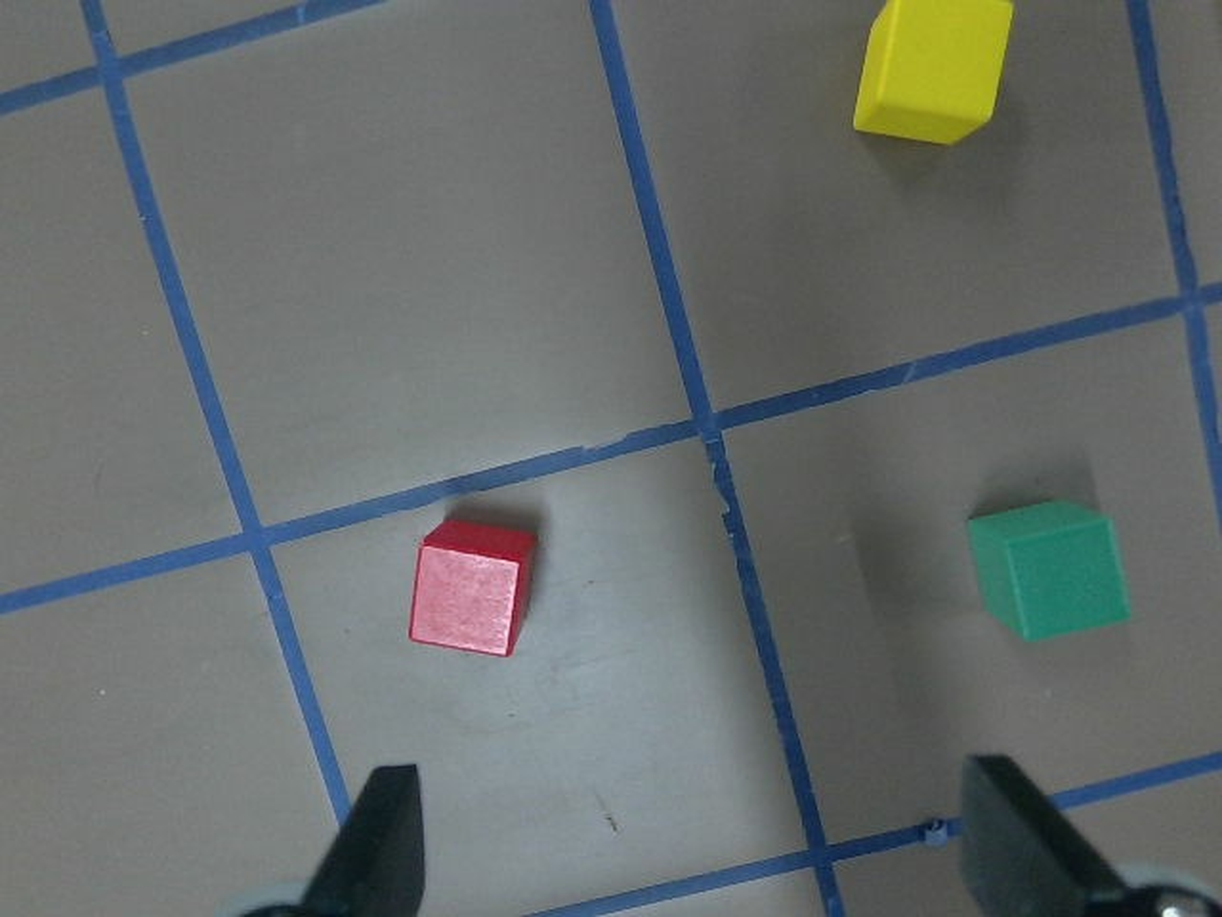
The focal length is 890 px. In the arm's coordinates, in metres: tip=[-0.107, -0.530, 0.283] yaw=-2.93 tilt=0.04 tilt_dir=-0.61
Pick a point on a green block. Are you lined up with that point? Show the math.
Green block: at (1051, 574)
Spot straight below the gripper: (659, 526)
Offset right in the image ≈ 0.171 m
Offset up in the image ≈ -0.016 m
Image right, in the arm's axes = (cos(yaw), sin(yaw)) = (cos(-2.93), sin(-2.93)) = (-0.978, -0.210)
Image up, in the arm's axes = (-sin(yaw), cos(yaw)) = (0.210, -0.978)
Move = offset right × image right + offset up × image up = 0.171 × (-0.978, -0.210) + (-0.016) × (0.210, -0.978) = (-0.171, -0.020) m
Goal = tip + move = (-0.107, -0.530) + (-0.171, -0.020) = (-0.278, -0.550) m
Length of the move = √((-0.171)² + (-0.020)²) = 0.172 m
Lined up (within 0.02 m)? 0.172 ≥ 0.02, so no
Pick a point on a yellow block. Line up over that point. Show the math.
Yellow block: at (936, 52)
Spot straight below the gripper: (659, 526)
Offset right in the image ≈ 0.118 m
Offset up in the image ≈ 0.206 m
Image right, in the arm's axes = (cos(yaw), sin(yaw)) = (cos(-2.93), sin(-2.93)) = (-0.978, -0.210)
Image up, in the arm's axes = (-sin(yaw), cos(yaw)) = (0.210, -0.978)
Move = offset right × image right + offset up × image up = 0.118 × (-0.978, -0.210) + 0.206 × (0.210, -0.978) = (-0.072, -0.226) m
Goal = tip + move = (-0.107, -0.530) + (-0.072, -0.226) = (-0.179, -0.756) m
Length of the move = √((-0.072)² + (-0.226)²) = 0.237 m
Lined up before the move (within 0.02 m)? 0.237 ≥ 0.02, so no
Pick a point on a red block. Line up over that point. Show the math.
Red block: at (472, 568)
Spot straight below the gripper: (659, 526)
Offset right in the image ≈ -0.085 m
Offset up in the image ≈ -0.009 m
Image right, in the arm's axes = (cos(yaw), sin(yaw)) = (cos(-2.93), sin(-2.93)) = (-0.978, -0.210)
Image up, in the arm's axes = (-sin(yaw), cos(yaw)) = (0.210, -0.978)
Move = offset right × image right + offset up × image up = -0.085 × (-0.978, -0.210) + (-0.009) × (0.210, -0.978) = (0.081, 0.027) m
Goal = tip + move = (-0.107, -0.530) + (0.081, 0.027) = (-0.026, -0.503) m
Length of the move = √(0.081² + 0.027²) = 0.085 m
Lined up before the move (within 0.02 m)? 0.085 ≥ 0.02, so no
